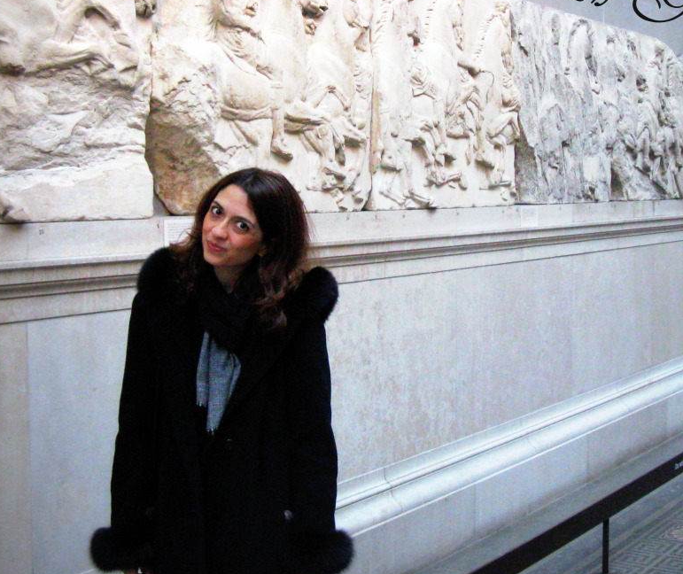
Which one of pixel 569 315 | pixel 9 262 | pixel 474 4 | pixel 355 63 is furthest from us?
pixel 569 315

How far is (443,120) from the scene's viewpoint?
16.4 feet

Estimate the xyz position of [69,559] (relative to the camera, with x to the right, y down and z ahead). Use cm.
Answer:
(-93, 93, 345)

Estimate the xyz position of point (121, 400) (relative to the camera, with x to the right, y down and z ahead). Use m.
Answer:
(-0.52, 0.27, 2.38)

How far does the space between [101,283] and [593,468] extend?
4089mm

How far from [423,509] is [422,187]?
162 centimetres

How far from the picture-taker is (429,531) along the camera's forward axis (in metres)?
4.96

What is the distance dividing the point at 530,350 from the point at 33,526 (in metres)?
3.38

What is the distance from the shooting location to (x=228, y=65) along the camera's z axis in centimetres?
375

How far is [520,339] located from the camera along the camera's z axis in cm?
578

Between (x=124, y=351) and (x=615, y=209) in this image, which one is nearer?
(x=124, y=351)

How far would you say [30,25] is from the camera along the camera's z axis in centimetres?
311

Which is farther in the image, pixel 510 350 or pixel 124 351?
pixel 510 350

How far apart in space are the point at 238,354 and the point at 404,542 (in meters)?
2.71

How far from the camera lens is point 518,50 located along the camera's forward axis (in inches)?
223

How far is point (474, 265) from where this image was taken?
5.33 m

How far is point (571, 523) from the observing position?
4065mm

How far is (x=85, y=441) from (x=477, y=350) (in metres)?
2.56

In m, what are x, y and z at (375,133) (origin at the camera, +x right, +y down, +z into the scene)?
(0.16, -0.73, 4.59)

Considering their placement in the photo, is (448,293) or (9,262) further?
(448,293)

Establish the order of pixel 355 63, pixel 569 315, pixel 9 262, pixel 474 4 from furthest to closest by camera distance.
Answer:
pixel 569 315, pixel 474 4, pixel 355 63, pixel 9 262

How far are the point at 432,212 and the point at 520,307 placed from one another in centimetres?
111

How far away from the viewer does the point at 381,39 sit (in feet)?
15.1
